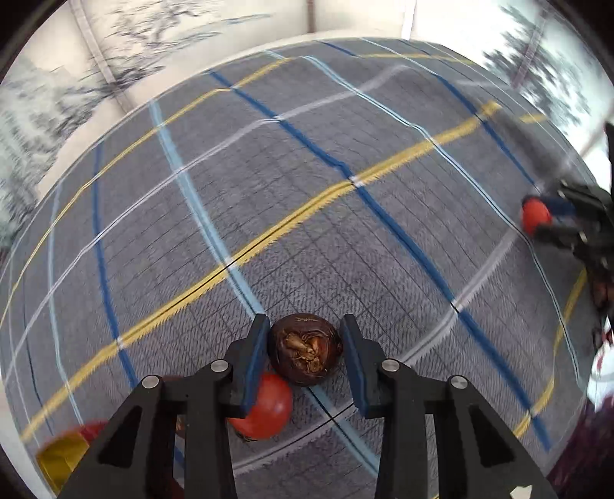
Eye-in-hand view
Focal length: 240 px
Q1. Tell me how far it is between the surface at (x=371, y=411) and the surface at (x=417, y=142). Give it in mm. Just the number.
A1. 209

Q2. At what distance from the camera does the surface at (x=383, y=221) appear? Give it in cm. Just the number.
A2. 14.9

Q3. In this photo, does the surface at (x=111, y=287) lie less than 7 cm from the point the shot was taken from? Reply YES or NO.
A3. NO

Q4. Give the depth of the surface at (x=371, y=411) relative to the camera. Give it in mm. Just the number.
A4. 64

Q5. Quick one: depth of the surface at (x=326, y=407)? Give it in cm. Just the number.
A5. 11.2

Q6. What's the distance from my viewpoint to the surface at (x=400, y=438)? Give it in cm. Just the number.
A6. 4.5

